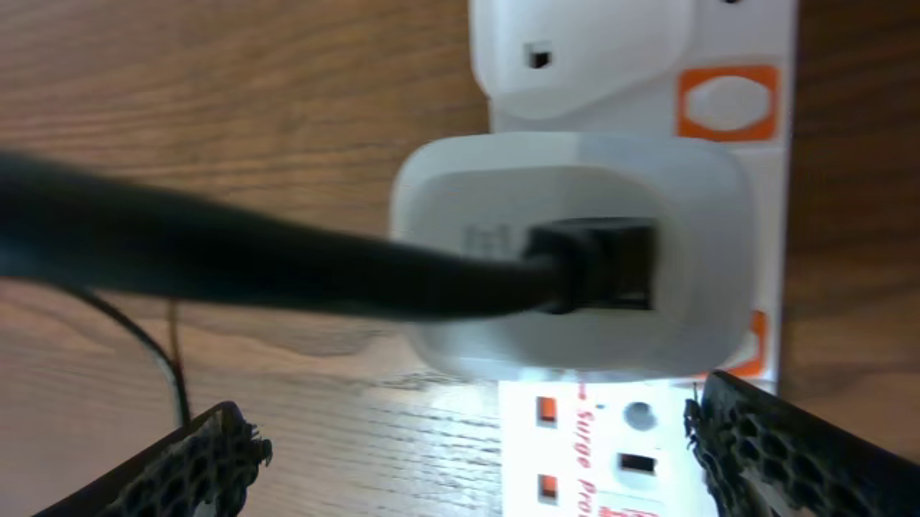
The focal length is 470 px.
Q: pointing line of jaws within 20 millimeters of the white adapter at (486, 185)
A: No
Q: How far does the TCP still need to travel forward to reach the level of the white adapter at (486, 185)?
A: 1.2 centimeters
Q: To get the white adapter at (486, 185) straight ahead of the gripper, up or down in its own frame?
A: Up
